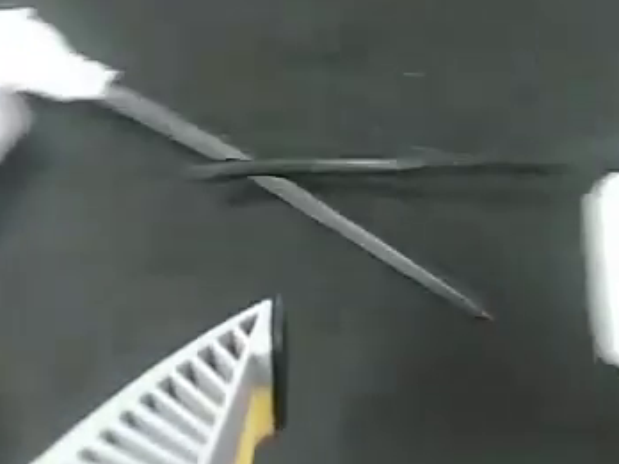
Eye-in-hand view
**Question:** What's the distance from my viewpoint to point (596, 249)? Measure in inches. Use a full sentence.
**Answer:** The estimated depth of point (596, 249) from the camera is 9.0 inches.

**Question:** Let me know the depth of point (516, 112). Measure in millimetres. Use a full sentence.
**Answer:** The z-distance from the camera to point (516, 112) is 244 millimetres.

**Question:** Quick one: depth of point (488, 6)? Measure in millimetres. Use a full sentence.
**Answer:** Seen from the camera, point (488, 6) lies at a depth of 257 millimetres.

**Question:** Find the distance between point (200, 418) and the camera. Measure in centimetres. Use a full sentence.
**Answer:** Point (200, 418) sits 10.8 centimetres from the camera.

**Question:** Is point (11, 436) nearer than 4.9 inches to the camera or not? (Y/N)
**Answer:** N.

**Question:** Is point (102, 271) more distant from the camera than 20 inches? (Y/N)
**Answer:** N.

